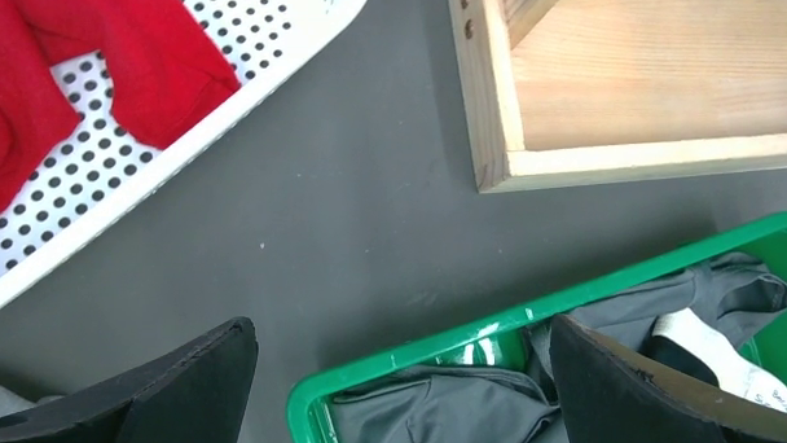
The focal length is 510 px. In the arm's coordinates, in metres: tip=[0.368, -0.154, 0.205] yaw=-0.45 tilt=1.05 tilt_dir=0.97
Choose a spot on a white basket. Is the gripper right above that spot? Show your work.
White basket: pixel (271, 7)
Where the gripper would land: (333, 337)
Error right in the picture ≈ -0.047 m
Error up in the picture ≈ 0.215 m
Picture right, in the arm's axes = (cos(yaw), sin(yaw)) = (cos(-0.45), sin(-0.45)) = (0.900, -0.435)
Picture up, in the arm's axes = (-sin(yaw), cos(yaw)) = (0.435, 0.900)
Move = error right × picture right + error up × picture up = -0.047 × (0.900, -0.435) + 0.215 × (0.435, 0.900) = (0.051, 0.214) m
Goal = tip + move = (0.368, -0.154) + (0.051, 0.214) = (0.419, 0.060) m
Length of the move = √(0.051² + 0.214²) = 0.220 m
Lined up (within 0.02 m)? 0.220 ≥ 0.02, so no
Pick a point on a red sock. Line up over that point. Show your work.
Red sock: pixel (84, 0)
Where the gripper would land: (333, 337)
Error right in the picture ≈ -0.140 m
Error up in the picture ≈ 0.172 m
Picture right, in the arm's axes = (cos(yaw), sin(yaw)) = (cos(-0.45), sin(-0.45)) = (0.900, -0.435)
Picture up, in the arm's axes = (-sin(yaw), cos(yaw)) = (0.435, 0.900)
Move = error right × picture right + error up × picture up = -0.140 × (0.900, -0.435) + 0.172 × (0.435, 0.900) = (-0.051, 0.216) m
Goal = tip + move = (0.368, -0.154) + (-0.051, 0.216) = (0.317, 0.062) m
Length of the move = √((-0.051)² + 0.216²) = 0.222 m
Lined up before the move (within 0.02 m)? 0.222 ≥ 0.02, so no
